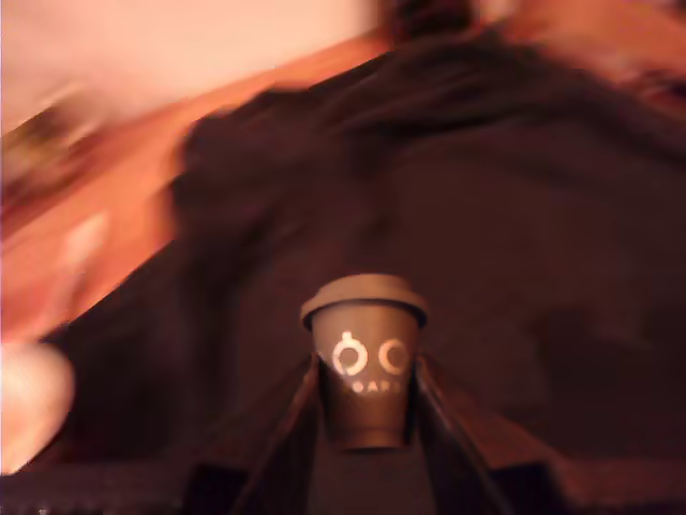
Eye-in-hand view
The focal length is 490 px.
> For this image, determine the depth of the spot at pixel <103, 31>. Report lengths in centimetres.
50.0 centimetres
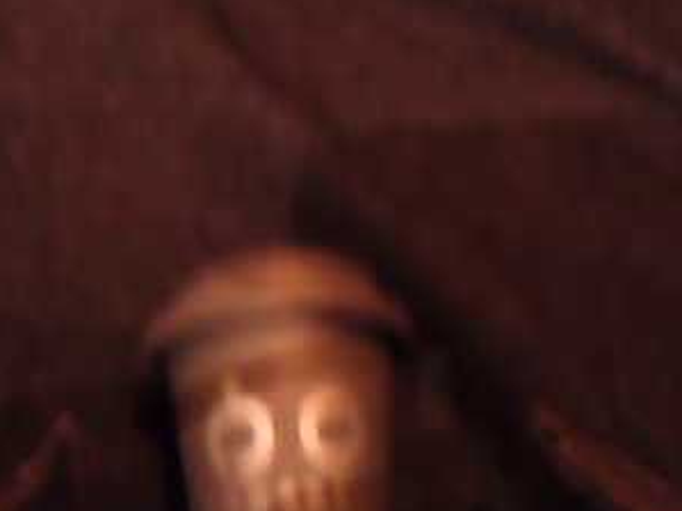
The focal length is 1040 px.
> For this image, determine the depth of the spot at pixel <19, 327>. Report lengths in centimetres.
15.7 centimetres
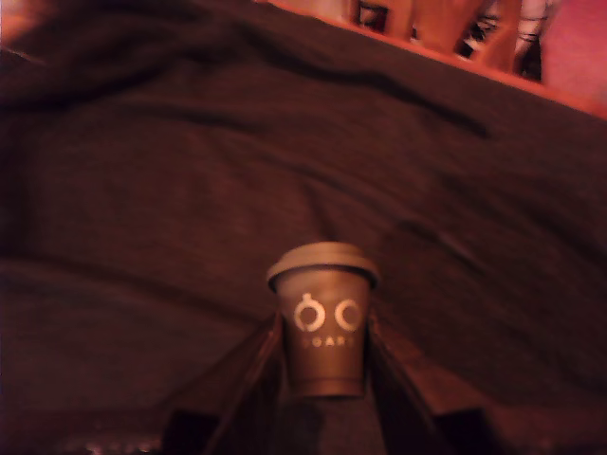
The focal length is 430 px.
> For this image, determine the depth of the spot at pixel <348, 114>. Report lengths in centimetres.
39.5 centimetres
